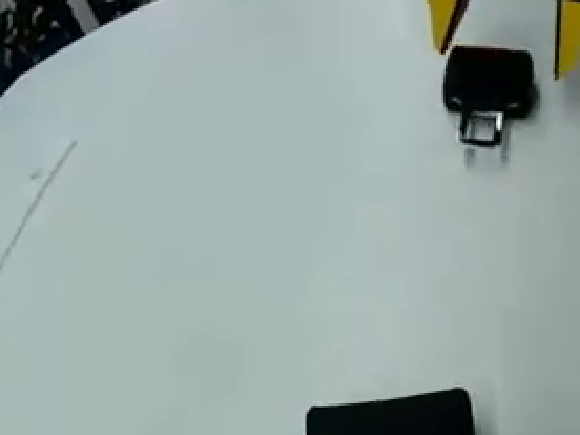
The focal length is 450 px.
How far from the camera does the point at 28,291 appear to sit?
0.263 metres

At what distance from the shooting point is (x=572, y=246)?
0.498ft

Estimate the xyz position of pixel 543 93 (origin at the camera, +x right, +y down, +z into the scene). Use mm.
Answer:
(136, -79, 220)

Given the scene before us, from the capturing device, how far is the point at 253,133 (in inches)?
10.61

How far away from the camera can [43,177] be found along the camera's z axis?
0.364 meters

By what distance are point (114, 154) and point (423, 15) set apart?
0.255 metres

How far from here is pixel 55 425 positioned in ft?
0.606

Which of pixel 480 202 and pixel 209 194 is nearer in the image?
pixel 480 202

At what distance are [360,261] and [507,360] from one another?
72 millimetres

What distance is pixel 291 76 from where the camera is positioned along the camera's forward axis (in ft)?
1.000

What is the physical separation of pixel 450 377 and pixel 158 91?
1.107 ft

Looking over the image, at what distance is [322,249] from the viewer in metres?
0.191

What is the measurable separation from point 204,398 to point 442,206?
12.7cm

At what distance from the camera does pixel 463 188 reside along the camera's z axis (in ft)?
0.619

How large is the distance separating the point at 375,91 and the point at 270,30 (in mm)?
170

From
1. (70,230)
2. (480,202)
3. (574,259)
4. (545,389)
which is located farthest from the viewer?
(70,230)

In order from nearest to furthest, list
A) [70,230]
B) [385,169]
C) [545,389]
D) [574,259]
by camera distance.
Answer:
[545,389]
[574,259]
[385,169]
[70,230]

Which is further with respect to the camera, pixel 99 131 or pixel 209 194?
pixel 99 131

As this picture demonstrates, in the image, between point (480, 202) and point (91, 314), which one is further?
point (91, 314)

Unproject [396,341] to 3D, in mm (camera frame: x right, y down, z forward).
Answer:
(38, 44, 151)

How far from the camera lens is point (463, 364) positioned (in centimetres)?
13.7

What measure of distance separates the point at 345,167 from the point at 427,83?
8.3 centimetres

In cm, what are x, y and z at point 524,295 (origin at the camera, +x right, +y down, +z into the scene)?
(8.6, 2.6, 14.5)
